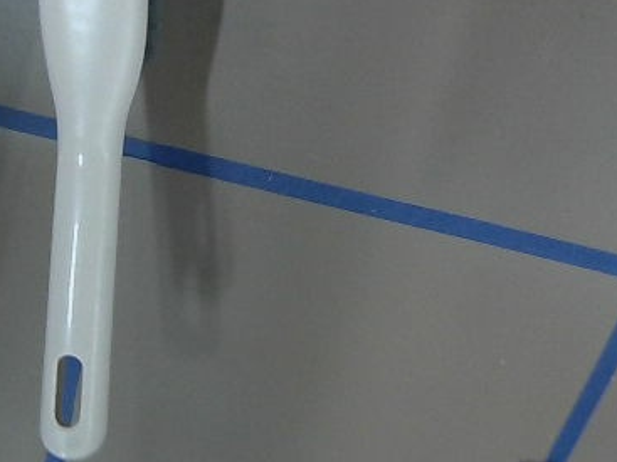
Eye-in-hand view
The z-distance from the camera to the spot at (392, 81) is 12.5 in.
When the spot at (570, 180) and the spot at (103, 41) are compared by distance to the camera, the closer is the spot at (103, 41).
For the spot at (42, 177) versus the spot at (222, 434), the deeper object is the spot at (222, 434).
